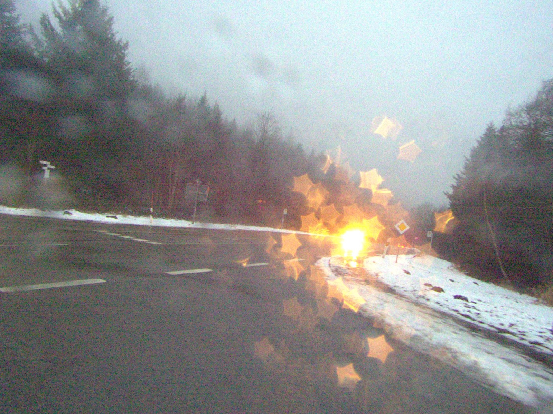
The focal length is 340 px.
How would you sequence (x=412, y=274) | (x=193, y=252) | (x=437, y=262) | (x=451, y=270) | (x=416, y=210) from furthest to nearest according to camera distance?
(x=437, y=262)
(x=451, y=270)
(x=416, y=210)
(x=412, y=274)
(x=193, y=252)

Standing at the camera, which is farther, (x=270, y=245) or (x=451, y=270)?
(x=451, y=270)

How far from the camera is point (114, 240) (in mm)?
11476

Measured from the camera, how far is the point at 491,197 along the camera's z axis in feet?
80.3

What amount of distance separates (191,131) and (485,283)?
2552 cm

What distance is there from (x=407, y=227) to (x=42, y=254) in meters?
15.6

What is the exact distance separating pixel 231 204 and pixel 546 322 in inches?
1704

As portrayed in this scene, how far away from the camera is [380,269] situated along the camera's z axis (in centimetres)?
1296

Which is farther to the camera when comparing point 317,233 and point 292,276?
point 317,233

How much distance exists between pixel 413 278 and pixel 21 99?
35.1 meters

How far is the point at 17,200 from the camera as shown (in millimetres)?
20276

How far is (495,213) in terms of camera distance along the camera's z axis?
25.6m

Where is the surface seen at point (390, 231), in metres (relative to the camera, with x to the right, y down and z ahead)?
(6.04, 1.24, 17.97)

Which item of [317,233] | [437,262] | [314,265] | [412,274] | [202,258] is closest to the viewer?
[202,258]

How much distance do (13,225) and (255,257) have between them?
8.34 m

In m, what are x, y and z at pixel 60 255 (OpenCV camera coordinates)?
(-4.98, 1.08, 7.95)

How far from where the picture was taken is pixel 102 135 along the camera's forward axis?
1356 inches

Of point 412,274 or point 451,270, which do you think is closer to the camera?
point 412,274

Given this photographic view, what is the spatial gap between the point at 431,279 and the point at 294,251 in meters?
6.30

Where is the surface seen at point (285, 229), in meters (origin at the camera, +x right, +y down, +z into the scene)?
(1.42, 3.52, 54.02)

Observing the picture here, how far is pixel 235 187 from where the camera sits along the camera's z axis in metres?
50.5

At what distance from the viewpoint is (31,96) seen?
1171 inches

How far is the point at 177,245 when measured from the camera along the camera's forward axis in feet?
41.5
